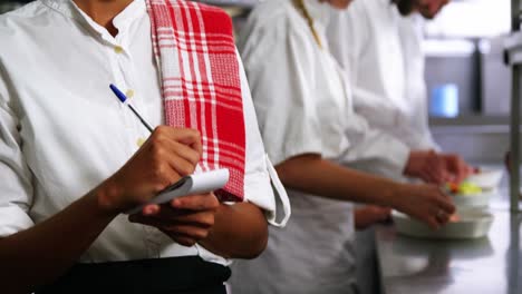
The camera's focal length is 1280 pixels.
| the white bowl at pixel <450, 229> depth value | 3.2 meters. |
